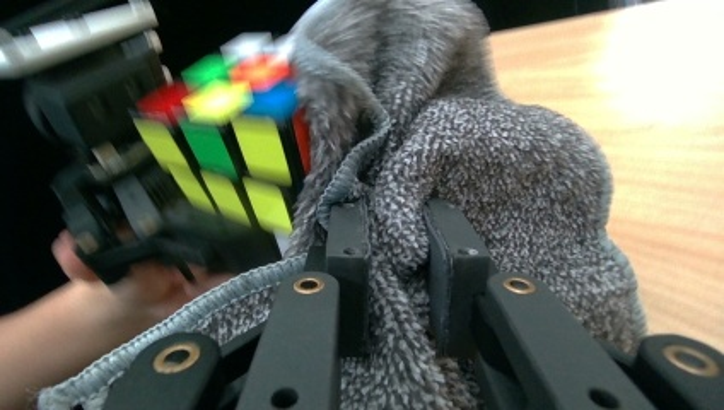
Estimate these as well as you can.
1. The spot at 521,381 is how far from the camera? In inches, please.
about 2.2 inches
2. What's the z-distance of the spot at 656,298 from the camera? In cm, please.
about 17.6 centimeters
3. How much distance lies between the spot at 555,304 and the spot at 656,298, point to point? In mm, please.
about 157 millimeters
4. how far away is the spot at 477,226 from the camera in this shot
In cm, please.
about 10.3 centimeters
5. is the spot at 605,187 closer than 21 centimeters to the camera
yes
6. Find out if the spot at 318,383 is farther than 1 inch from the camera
yes
